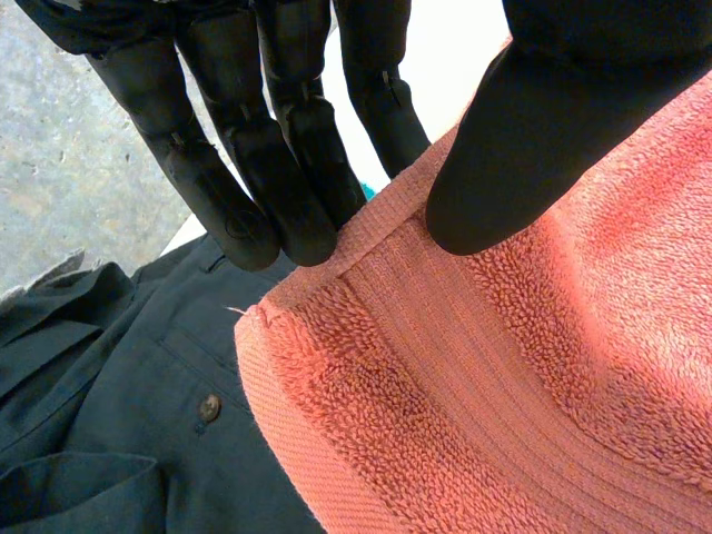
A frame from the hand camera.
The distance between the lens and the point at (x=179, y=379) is 258 mm.
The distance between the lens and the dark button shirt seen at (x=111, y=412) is 247 mm.
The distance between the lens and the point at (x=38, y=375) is 258 mm.
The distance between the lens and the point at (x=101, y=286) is 344 mm.
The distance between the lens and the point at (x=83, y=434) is 241 mm.
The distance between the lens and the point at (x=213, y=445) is 229 mm.
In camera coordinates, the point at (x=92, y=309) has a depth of 332 mm.
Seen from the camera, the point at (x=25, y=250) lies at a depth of 494 mm.
